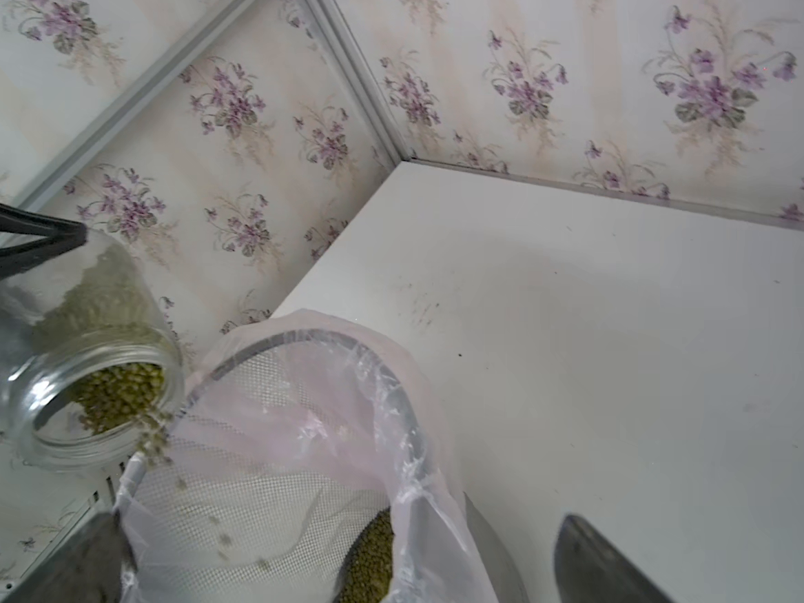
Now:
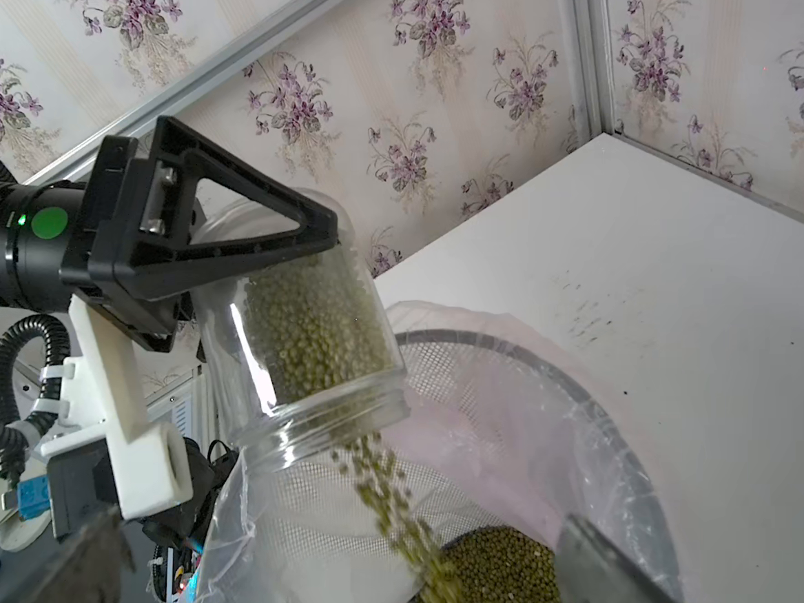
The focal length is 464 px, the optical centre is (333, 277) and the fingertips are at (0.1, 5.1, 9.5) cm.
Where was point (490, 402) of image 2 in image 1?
[318, 388]
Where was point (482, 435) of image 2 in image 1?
[329, 421]
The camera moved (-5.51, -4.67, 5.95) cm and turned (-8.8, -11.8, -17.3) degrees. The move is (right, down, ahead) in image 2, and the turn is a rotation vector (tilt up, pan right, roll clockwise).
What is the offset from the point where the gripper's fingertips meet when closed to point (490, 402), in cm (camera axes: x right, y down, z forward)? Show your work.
Match in image 1: (318, 388)
Lens distortion: small
Corrected for the turn = (318, 388) rotated by (8.8, 11.8, 17.3) degrees = (391, 321)
Shift in x = 391 - 490 = -99 px
Pixels from centre = 391 - 333 = 58 px
Depth = (focal length * move right - pixels from centre * move ahead) / shift = (464 * (-5.51) - 58 * 5.95) / (-99) = (-2556.64 - 345.1) / (-99) = -2901.74 / (-99) = 29.3 cm
Right of the camera ≈ 9.9 cm
Down from the camera ≈ 7.4 cm
Offset = (right, down, depth) - fingertips = (9.9, 7.4, 29.3) - (0.1, 5.1, 9.5) = (9.8, 2.3, 19.8) cm
Between the fingers? no
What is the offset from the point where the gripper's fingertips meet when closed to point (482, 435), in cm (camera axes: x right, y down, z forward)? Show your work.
Match in image 1: (329, 421)
Lens distortion: small
Corrected for the turn = (329, 421) rotated by (8.8, 11.8, 17.3) degrees = (391, 355)
Shift in x = 391 - 482 = -91 px
Pixels from centre = 391 - 333 = 58 px
Depth = (focal length * move right - pixels from centre * move ahead) / shift = (464 * (-5.51) - 58 * 5.95) / (-91) = (-2556.64 - 345.1) / (-91) = -2901.74 / (-91) = 31.9 cm
Right of the camera ≈ 10.2 cm
Down from the camera ≈ 10.2 cm
Offset = (right, down, depth) - fingertips = (10.2, 10.2, 31.9) - (0.1, 5.1, 9.5) = (10.1, 5.1, 22.4) cm
Between the fingers? no
